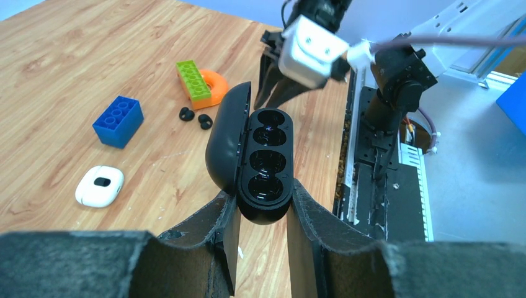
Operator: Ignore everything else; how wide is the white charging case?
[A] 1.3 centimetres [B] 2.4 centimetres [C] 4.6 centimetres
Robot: [C] 4.6 centimetres
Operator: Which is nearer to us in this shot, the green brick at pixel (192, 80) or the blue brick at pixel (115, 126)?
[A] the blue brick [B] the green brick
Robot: [A] the blue brick
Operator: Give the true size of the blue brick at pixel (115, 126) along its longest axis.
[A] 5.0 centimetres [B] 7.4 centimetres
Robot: [B] 7.4 centimetres
